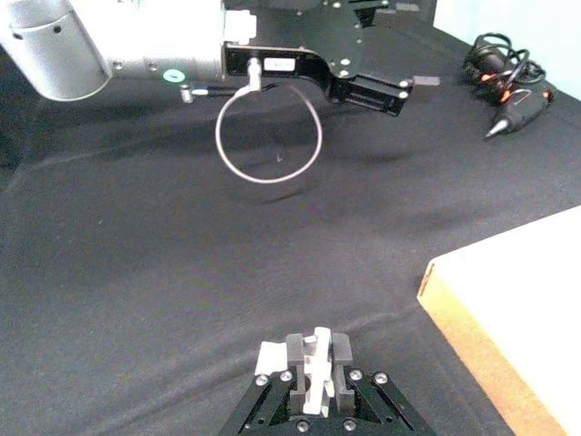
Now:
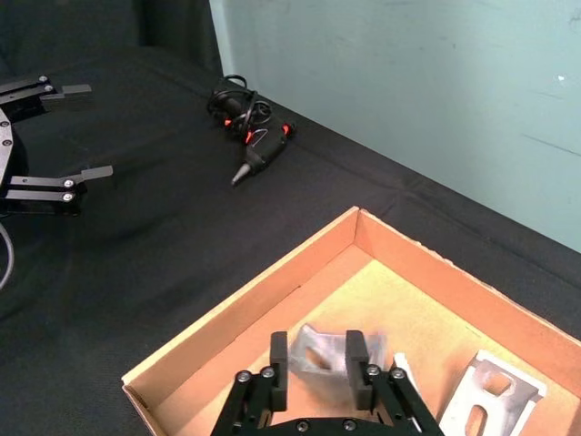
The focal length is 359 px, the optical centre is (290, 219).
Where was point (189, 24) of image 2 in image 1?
out of view
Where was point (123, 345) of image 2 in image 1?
[391, 245]
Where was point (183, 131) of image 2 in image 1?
hidden
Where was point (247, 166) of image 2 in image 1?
[506, 122]
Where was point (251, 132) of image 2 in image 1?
[509, 91]
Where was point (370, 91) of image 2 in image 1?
out of view
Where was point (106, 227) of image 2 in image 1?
[364, 147]
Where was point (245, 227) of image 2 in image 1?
[500, 178]
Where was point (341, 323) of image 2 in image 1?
out of view
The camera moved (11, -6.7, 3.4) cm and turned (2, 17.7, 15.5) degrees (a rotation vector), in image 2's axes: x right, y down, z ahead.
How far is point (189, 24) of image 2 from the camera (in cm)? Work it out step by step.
Same point in image 1: out of view, so can't triangulate
Depth by eye ≈ 82.3 cm
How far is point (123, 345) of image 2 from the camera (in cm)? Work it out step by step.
Same point in image 1: (391, 245)
Lens distortion: small
Corrected for the turn = (391, 245) rotated by (-2, -17.7, -15.5) degrees = (284, 244)
Shift in x = 284 − 123 = 161 px
Pixels from centre = 284 − 290 = -6 px
Depth = (focal length × move right − pixels from centre × move ahead) ÷ shift = (359 × 11 − (-6) × 3.4) ÷ 161 = (3949 − (-20.4)) ÷ 161 = 3969.4 ÷ 161 = 24.7 cm
